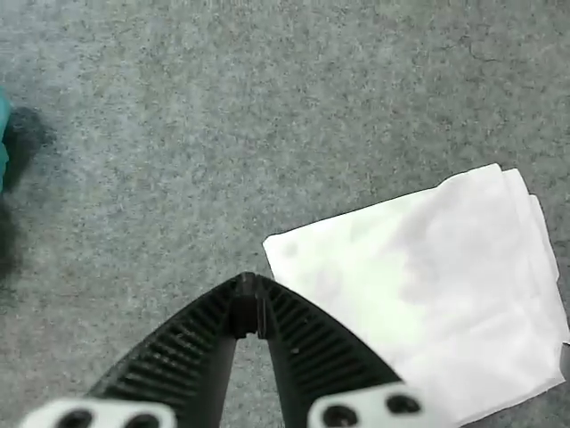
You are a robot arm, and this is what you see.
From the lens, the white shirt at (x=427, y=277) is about 27 cm away.
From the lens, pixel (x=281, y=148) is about 28 cm away.
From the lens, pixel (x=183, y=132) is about 27 cm away.
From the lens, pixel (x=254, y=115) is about 28 cm away.
